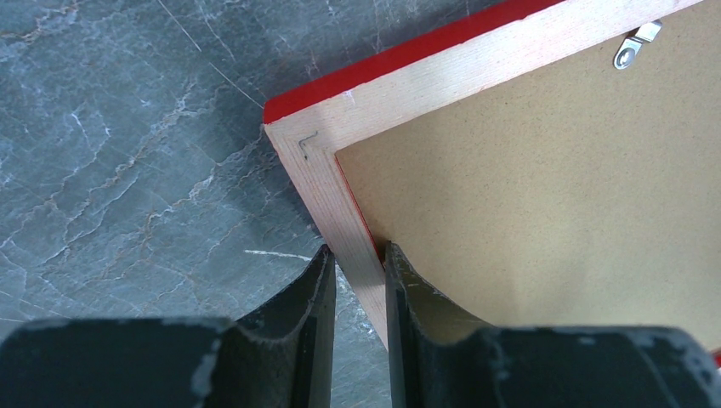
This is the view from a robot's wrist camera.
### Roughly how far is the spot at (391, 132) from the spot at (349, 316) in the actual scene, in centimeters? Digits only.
10.5

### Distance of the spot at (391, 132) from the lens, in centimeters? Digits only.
12.2

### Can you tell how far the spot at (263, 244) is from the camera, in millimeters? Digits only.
150

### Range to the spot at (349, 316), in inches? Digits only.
7.4

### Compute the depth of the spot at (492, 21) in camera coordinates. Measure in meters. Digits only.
0.103

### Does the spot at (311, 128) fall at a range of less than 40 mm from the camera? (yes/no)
No.

